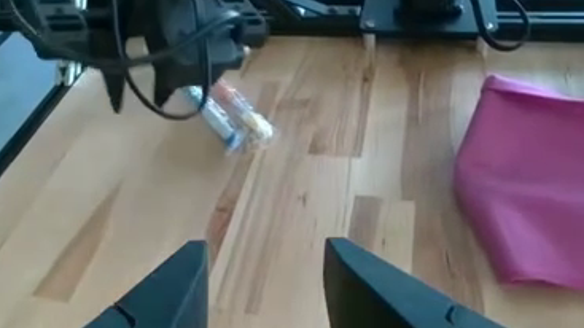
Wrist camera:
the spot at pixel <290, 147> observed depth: 44.4 cm
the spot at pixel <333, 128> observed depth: 45.7 cm
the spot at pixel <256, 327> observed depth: 32.7 cm
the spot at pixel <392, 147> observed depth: 43.6 cm
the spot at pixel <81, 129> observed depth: 47.9 cm
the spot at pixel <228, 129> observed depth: 46.0 cm
